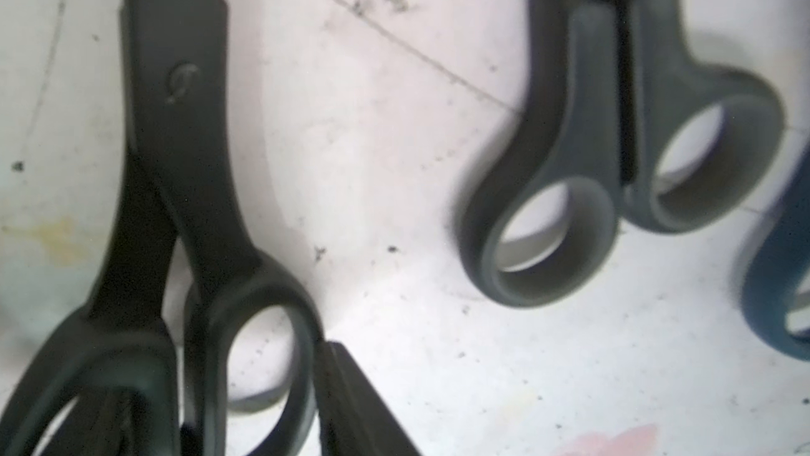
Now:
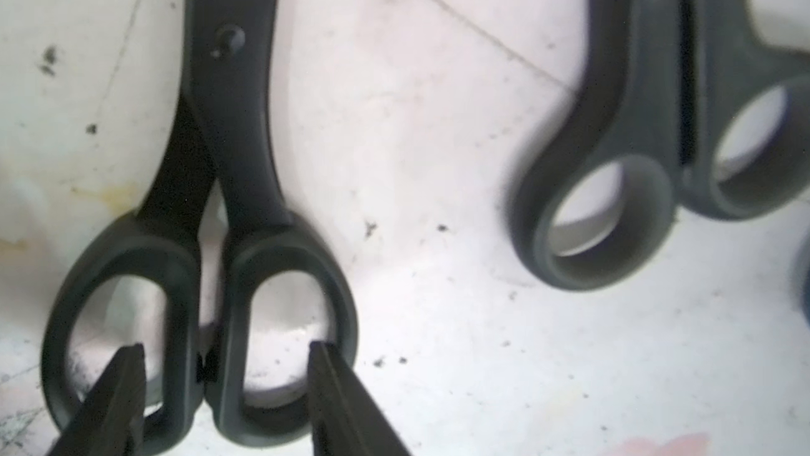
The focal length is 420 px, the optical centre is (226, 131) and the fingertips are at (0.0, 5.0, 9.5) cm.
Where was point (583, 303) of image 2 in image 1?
[532, 315]
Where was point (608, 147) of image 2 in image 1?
[550, 170]
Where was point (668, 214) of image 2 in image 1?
[611, 230]
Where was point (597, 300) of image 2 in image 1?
[546, 311]
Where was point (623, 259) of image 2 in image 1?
[568, 276]
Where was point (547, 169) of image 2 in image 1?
[492, 191]
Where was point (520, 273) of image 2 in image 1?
[470, 290]
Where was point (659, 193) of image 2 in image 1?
[602, 212]
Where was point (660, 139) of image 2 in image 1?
[601, 160]
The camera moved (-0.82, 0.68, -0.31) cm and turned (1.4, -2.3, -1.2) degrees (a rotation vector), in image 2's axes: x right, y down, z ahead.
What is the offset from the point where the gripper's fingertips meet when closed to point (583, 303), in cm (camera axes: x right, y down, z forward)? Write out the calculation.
Same point in image 1: (532, 315)
Lens distortion: small
Corrected for the turn = (532, 315) rotated by (-1.4, 2.3, 1.2) degrees = (558, 340)
Shift in y = 340 - 303 = 37 px
Pixels from centre = 340 - 131 = 209 px
Depth = (focal length * move down - pixels from centre * move ahead) / shift = (420 * 0.68 - 209 * (-0.31)) / 37 = (285.6 - (-64.79)) / 37 = 350.39 / 37 = 9.5 cm
Right of the camera ~ 8.1 cm
Down from the camera ~ 3.7 cm
From the fingertips = (right, down, depth) - fingertips = (8.1, 3.7, 9.5) - (0.0, 5.0, 9.5) = (8.1, -1.3, 0.0) cm
Would closing now pinch that exact spot? no
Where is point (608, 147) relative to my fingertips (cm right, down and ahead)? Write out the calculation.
Same point in image 1: (550, 170)
Lens distortion: small
Corrected for the turn = (550, 170) rotated by (-1.4, 2.3, 1.2) degrees = (578, 189)
Shift in y = 189 - 147 = 42 px
Pixels from centre = 189 - 131 = 58 px
Depth = (focal length * move down - pixels from centre * move ahead) / shift = (420 * 0.68 - 58 * (-0.31)) / 42 = (285.6 - (-17.98)) / 42 = 303.58 / 42 = 7.2 cm
Right of the camera = (x - centre x) * depth / focal length = (608 - 226) * 7.2 / 420 = 6.5 cm
Down from the camera = (y - centre y) * depth / focal length = (147 - 131) * 7.2 / 420 = 0.3 cm
From the fingertips = (right, down, depth) - fingertips = (6.5, 0.3, 7.2) - (0.0, 5.0, 9.5) = (6.5, -4.7, -2.3) cm
Would closing now pinch that exact spot? no
